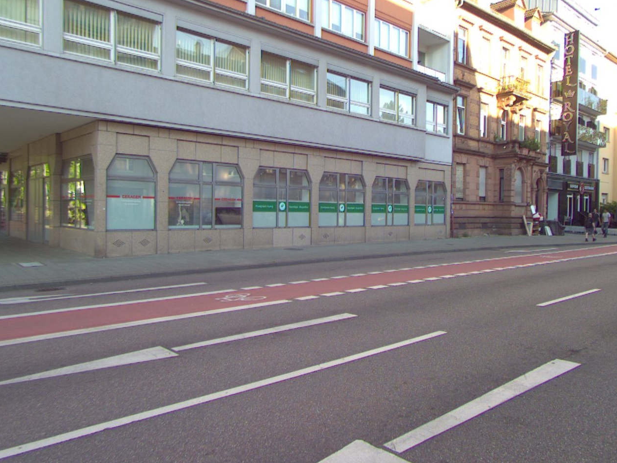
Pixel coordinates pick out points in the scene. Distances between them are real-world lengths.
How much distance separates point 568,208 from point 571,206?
1483 millimetres

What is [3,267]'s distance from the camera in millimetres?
11913

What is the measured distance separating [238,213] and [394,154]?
357 inches

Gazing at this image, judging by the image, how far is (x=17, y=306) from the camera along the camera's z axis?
819 centimetres

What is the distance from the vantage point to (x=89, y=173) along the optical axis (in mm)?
15008

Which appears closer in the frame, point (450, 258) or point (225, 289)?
point (225, 289)

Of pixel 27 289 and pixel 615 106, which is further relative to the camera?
pixel 615 106

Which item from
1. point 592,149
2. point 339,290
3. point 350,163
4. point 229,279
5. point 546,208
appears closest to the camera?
point 339,290

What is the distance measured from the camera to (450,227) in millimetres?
27194

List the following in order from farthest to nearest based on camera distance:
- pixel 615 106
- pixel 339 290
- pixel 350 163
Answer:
pixel 615 106 → pixel 350 163 → pixel 339 290

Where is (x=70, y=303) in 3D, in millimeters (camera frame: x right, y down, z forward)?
(-4100, 1189, 8351)

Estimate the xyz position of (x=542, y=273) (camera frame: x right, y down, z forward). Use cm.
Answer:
(599, 104, 1267)

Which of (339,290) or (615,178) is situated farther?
(615,178)

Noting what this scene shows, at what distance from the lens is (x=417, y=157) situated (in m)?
24.6

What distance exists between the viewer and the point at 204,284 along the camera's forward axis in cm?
1064

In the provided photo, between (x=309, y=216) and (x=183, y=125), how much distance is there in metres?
6.69

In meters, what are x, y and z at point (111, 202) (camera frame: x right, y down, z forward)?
(-5.99, -0.86, 14.72)

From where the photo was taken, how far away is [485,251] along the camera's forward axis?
800 inches

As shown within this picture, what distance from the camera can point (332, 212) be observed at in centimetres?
2115

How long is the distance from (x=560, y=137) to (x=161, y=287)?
35.4 metres

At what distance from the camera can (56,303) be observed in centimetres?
849

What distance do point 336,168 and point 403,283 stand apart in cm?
1109

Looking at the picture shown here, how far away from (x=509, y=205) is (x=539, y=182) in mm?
6899
